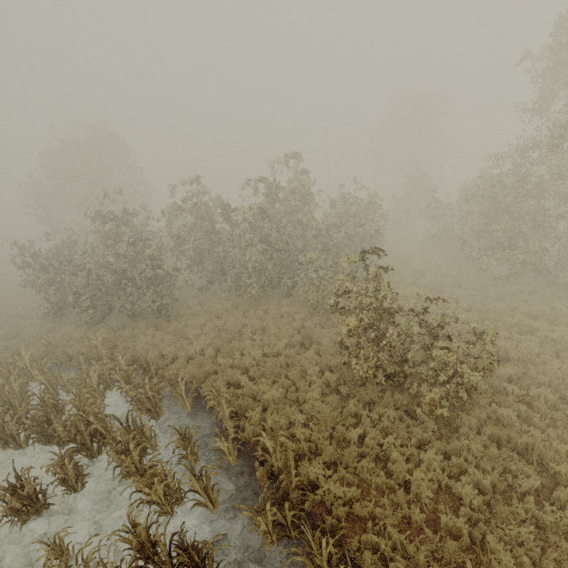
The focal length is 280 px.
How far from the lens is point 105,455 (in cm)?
863

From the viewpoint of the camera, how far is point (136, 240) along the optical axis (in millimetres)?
15453

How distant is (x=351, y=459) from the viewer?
22.7 ft

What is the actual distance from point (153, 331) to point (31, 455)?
6.45 meters

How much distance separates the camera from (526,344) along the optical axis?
964 cm

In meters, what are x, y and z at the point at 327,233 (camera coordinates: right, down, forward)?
(2.40, -2.74, 15.55)

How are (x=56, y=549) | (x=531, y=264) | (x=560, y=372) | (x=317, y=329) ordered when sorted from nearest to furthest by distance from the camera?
(x=56, y=549), (x=560, y=372), (x=317, y=329), (x=531, y=264)

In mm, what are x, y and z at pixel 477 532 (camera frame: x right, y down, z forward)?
(3609, 4633, 5285)

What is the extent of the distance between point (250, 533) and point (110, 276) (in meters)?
13.1

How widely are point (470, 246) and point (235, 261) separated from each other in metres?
13.9

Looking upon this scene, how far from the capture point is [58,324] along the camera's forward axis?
17359mm

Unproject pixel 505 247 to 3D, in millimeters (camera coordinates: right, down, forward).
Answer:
(10270, -1708, 13172)

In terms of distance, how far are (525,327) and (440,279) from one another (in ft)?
17.4

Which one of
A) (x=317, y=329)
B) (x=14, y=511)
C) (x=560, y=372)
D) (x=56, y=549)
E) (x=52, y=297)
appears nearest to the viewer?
(x=56, y=549)

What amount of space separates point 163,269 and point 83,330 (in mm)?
5340

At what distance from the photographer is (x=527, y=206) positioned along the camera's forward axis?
11.8 metres

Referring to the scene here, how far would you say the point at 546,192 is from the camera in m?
12.4

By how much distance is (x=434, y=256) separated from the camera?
19.5 meters

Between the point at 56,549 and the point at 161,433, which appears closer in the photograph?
the point at 56,549

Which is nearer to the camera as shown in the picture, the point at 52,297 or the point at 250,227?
the point at 250,227

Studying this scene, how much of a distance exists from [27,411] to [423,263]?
20.6m
